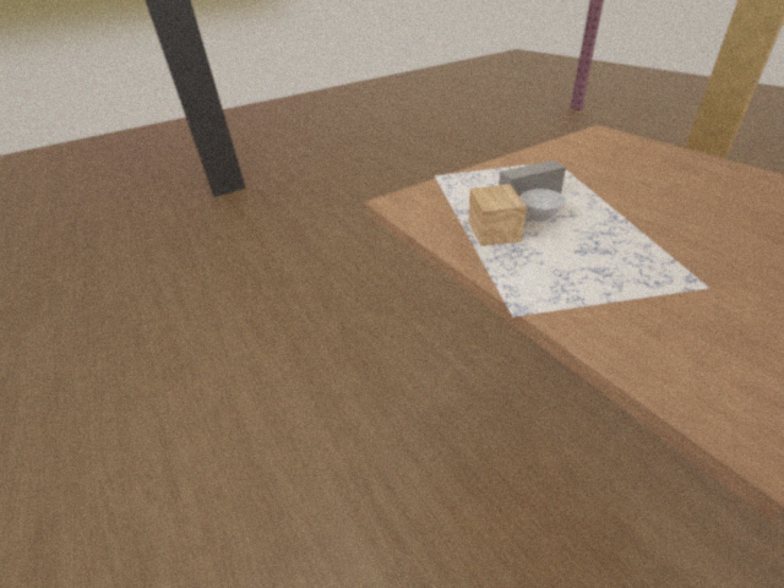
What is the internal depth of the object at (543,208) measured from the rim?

About 3.4 centimetres.

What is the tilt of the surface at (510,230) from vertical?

About 0°.

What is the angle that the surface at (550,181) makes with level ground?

About 90°.

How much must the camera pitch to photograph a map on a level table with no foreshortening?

About 52°.

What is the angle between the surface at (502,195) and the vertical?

About 90°.

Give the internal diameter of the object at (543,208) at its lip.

About 8.0 centimetres.

